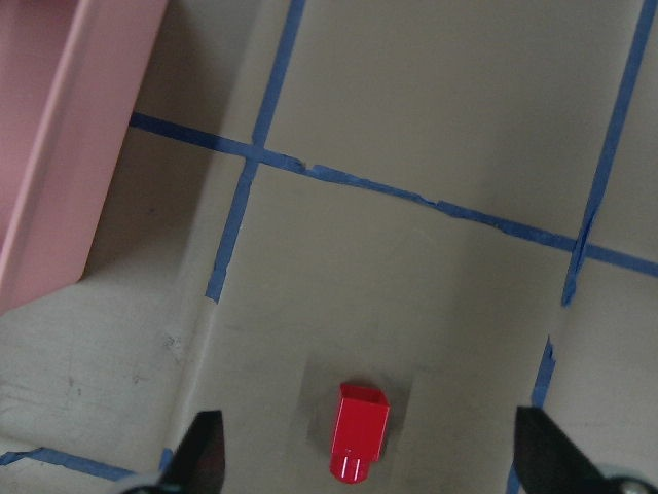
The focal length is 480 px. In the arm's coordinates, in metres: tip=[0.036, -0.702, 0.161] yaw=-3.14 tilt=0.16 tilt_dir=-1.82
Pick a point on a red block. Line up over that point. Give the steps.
Red block: pixel (364, 407)
Spot straight below the gripper: (340, 342)
Error right in the picture ~ 0.012 m
Error up in the picture ~ -0.035 m
Picture right, in the arm's axes = (cos(yaw), sin(yaw)) = (cos(-3.14), sin(-3.14)) = (-1.000, -0.002)
Picture up, in the arm's axes = (-sin(yaw), cos(yaw)) = (0.002, -1.000)
Move = error right * picture right + error up * picture up = 0.012 * (-1.000, -0.002) + (-0.035) * (0.002, -1.000) = (-0.012, 0.035) m
New position = tip + move = (0.036, -0.702) + (-0.012, 0.035) = (0.024, -0.667) m
Distance to move = sqrt((-0.012)**2 + 0.035**2) = 0.037 m
Lined up to begin with (within 0.02 m)? 0.037 >= 0.02, so no
